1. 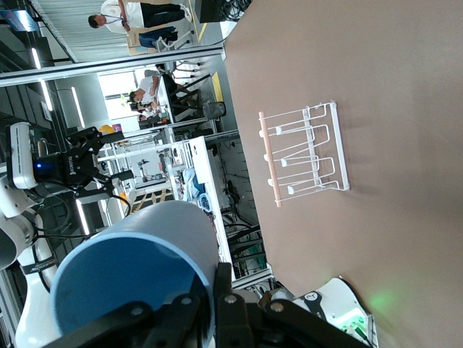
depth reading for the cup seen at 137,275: 7.8 in
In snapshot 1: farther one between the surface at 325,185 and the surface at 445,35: The surface at 325,185
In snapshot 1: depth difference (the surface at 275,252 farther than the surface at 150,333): 51.5 in
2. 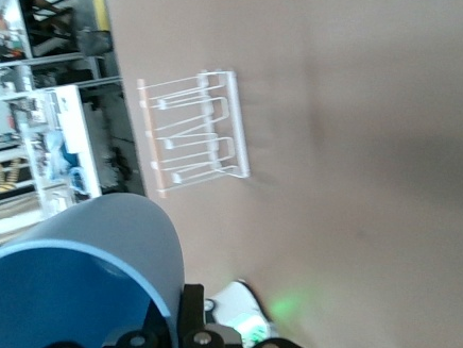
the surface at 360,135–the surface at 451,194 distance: 5.8 in
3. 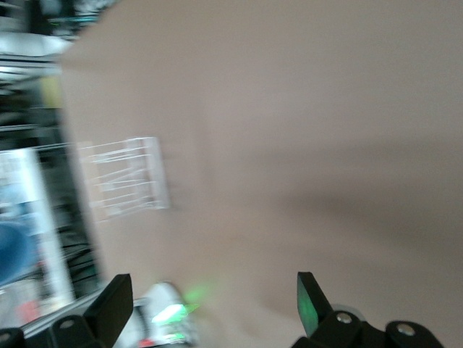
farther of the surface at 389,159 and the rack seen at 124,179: The rack seen at 124,179
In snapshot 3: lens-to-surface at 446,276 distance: 16.0 in
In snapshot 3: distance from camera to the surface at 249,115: 23.4 in
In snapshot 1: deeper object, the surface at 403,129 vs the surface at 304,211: The surface at 304,211
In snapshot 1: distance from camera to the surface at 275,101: 39.9 in
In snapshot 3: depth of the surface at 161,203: 36.7 in
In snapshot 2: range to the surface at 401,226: 23.1 in
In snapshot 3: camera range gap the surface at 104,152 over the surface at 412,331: 42.0 in
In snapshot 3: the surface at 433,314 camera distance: 16.9 in
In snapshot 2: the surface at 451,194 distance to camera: 20.0 in
